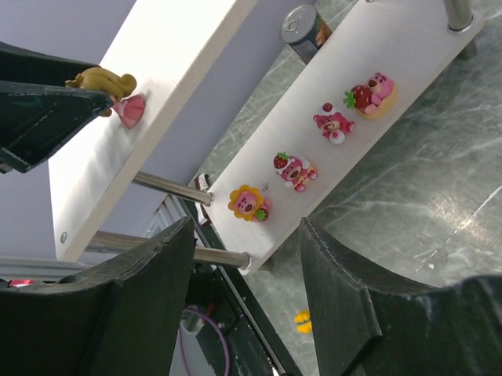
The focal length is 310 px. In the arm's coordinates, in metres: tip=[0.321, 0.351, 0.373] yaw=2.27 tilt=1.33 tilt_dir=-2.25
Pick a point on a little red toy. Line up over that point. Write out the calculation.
Little red toy: pixel (335, 127)
Spot straight below the gripper: (424, 279)
Error right in the image ≈ -0.055 m
Error up in the image ≈ 0.205 m
Image right, in the arm's axes = (cos(yaw), sin(yaw)) = (cos(2.27), sin(2.27)) = (-0.644, 0.765)
Image up, in the arm's axes = (-sin(yaw), cos(yaw)) = (-0.765, -0.644)
Move = error right × image right + error up × image up = -0.055 × (-0.644, 0.765) + 0.205 × (-0.765, -0.644) = (-0.121, -0.174) m
Goal = tip + move = (0.321, 0.351) + (-0.121, -0.174) = (0.200, 0.177) m
Length of the move = √((-0.121)² + (-0.174)²) = 0.212 m
Lined up before the move (within 0.02 m)? 0.212 ≥ 0.02, so no
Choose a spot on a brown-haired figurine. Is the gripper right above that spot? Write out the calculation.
Brown-haired figurine: pixel (95, 78)
Spot straight below the gripper: (424, 279)
Error right in the image ≈ -0.129 m
Error up in the image ≈ 0.134 m
Image right, in the arm's axes = (cos(yaw), sin(yaw)) = (cos(2.27), sin(2.27)) = (-0.644, 0.765)
Image up, in the arm's axes = (-sin(yaw), cos(yaw)) = (-0.765, -0.644)
Move = error right × image right + error up × image up = -0.129 × (-0.644, 0.765) + 0.134 × (-0.765, -0.644) = (-0.019, -0.185) m
Goal = tip + move = (0.321, 0.351) + (-0.019, -0.185) = (0.302, 0.166) m
Length of the move = √((-0.019)² + (-0.185)²) = 0.186 m
Lined up (within 0.02 m)? 0.186 ≥ 0.02, so no
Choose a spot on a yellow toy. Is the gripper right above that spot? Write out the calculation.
Yellow toy: pixel (302, 319)
Spot straight below the gripper: (424, 279)
Error right in the image ≈ -0.162 m
Error up in the image ≈ -0.049 m
Image right, in the arm's axes = (cos(yaw), sin(yaw)) = (cos(2.27), sin(2.27)) = (-0.644, 0.765)
Image up, in the arm's axes = (-sin(yaw), cos(yaw)) = (-0.765, -0.644)
Move = error right × image right + error up × image up = -0.162 × (-0.644, 0.765) + (-0.049) × (-0.765, -0.644) = (0.142, -0.092) m
Goal = tip + move = (0.321, 0.351) + (0.142, -0.092) = (0.463, 0.259) m
Length of the move = √(0.142² + (-0.092)²) = 0.169 m
Lined up (within 0.02 m)? 0.169 ≥ 0.02, so no
